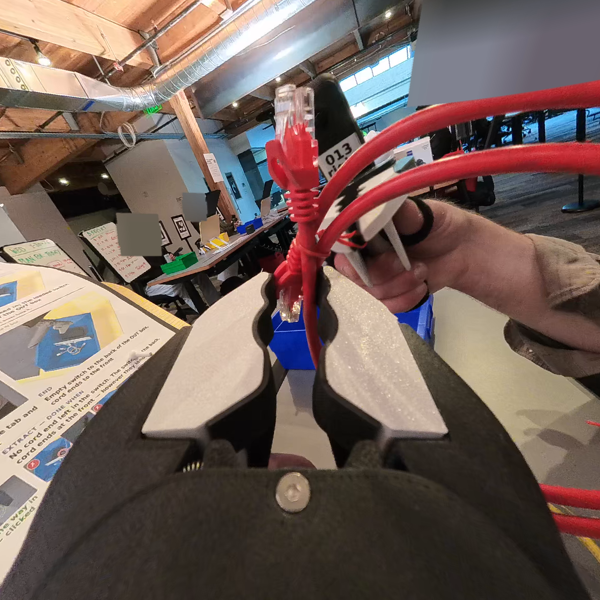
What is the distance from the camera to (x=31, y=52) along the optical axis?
3.170m

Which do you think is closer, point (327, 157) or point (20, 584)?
point (20, 584)

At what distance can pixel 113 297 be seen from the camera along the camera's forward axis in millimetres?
369

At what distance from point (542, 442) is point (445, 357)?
0.550 ft

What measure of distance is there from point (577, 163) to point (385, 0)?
4.680 metres

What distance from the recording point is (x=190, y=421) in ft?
0.210

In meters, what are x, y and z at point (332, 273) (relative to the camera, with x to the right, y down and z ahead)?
(0.014, -0.012, 0.120)

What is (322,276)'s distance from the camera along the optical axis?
0.118m

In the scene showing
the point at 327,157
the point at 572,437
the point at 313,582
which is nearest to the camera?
the point at 313,582

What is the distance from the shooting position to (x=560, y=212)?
2.541 metres

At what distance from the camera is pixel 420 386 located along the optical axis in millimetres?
73

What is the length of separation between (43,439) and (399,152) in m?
2.095

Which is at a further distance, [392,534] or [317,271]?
[317,271]

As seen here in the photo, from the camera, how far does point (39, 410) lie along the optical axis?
0.815 ft

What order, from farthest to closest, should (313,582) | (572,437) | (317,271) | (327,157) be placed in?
(572,437) > (327,157) > (317,271) > (313,582)

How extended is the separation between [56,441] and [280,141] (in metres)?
0.302

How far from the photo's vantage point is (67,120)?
14.677ft

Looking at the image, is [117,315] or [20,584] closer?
[20,584]

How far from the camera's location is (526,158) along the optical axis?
0.214 ft

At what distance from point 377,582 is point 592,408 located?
42.8 cm

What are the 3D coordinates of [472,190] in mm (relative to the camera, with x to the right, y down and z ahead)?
(1310, -838, 2149)

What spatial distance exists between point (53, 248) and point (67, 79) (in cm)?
295.2

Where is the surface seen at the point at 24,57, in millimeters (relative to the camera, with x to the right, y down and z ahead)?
(-3206, -2831, 3186)
